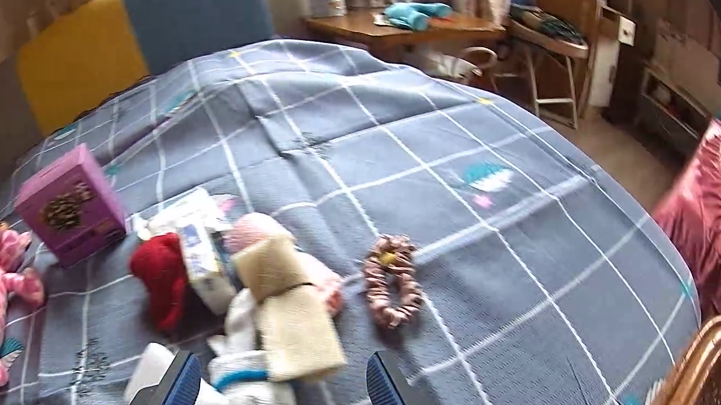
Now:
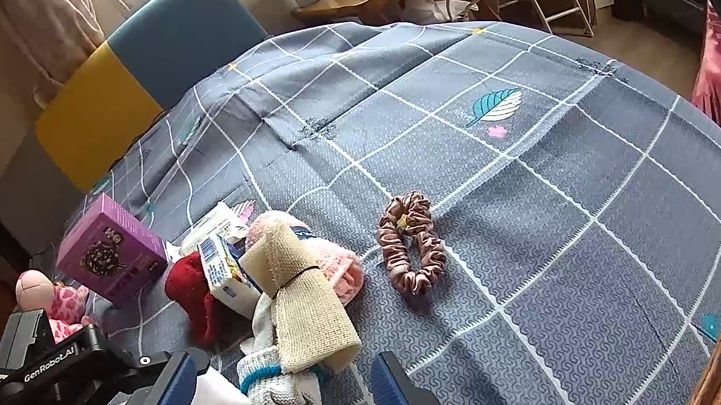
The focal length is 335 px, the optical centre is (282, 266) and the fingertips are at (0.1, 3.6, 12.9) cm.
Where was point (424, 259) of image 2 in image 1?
[403, 299]
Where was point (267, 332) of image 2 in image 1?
[248, 336]
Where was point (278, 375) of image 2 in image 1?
[261, 380]
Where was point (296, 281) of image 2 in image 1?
[289, 293]
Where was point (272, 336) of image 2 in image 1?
[255, 340]
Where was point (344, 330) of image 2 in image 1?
[333, 350]
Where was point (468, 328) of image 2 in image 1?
[433, 367]
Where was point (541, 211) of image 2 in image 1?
[507, 281]
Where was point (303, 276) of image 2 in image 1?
[298, 290]
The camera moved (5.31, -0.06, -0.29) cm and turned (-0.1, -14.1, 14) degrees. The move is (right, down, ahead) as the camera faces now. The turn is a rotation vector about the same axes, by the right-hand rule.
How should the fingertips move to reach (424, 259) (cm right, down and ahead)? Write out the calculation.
Same point in image 1: (403, 299)
Lens distortion: small
Without the rotation = (403, 299) rotated by (0.1, 14.1, -14) degrees = (512, 258)
Shift in x = 512 - 424 = 88 px
Pixels from centre = 512 - 282 = 230 px
Depth = (focal length · move right - pixels from centre · move ahead) / shift = (335 · 5.31 - 230 · (-0.29)) / 88 = (1778.85 - (-66.7)) / 88 = 1845.55 / 88 = 21.0 cm
Right of the camera ≈ 9.5 cm
Down from the camera ≈ -0.5 cm
From the fingertips = (right, down, depth) - fingertips = (9.5, -0.5, 21.0) - (0.1, 3.6, 12.9) = (9.4, -4.1, 8.1) cm
Between the fingers? no
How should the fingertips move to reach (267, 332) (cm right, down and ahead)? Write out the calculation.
Same point in image 1: (248, 336)
Lens distortion: small
Without the rotation = (248, 336) rotated by (0.1, 14.1, -14) degrees = (348, 332)
Shift in x = 348 - 267 = 81 px
Pixels from centre = 348 - 282 = 66 px
Depth = (focal length · move right - pixels from centre · move ahead) / shift = (335 · 5.31 - 66 · (-0.29)) / 81 = (1778.85 - (-19.14)) / 81 = 1797.99 / 81 = 22.2 cm
Right of the camera = (x - centre x) · depth / focal length = (267 - 282) · 22.2 / 335 = -1.0 cm
Down from the camera = (y - centre y) · depth / focal length = (332 - 266) · 22.2 / 335 = 4.4 cm
From the fingertips = (right, down, depth) - fingertips = (-1.0, 4.4, 22.2) - (0.1, 3.6, 12.9) = (-1.1, 0.8, 9.3) cm
Between the fingers? no
